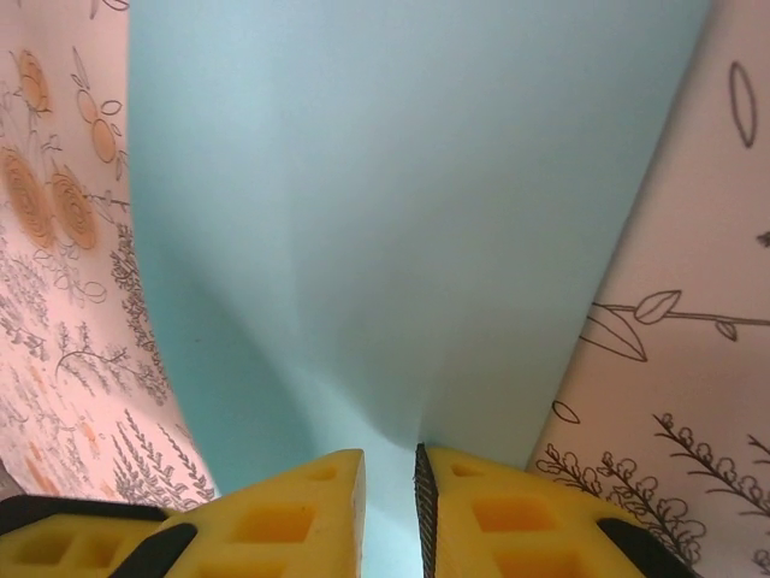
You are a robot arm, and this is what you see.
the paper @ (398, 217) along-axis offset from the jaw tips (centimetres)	0.7
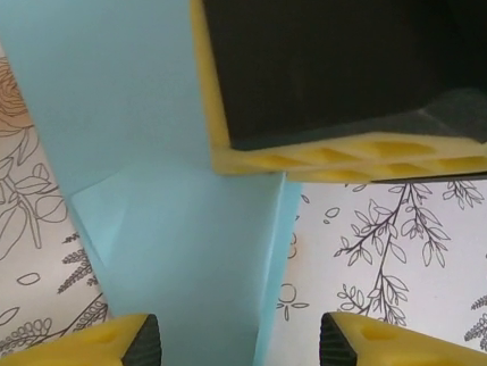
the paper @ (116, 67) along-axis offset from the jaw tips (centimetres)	7.9
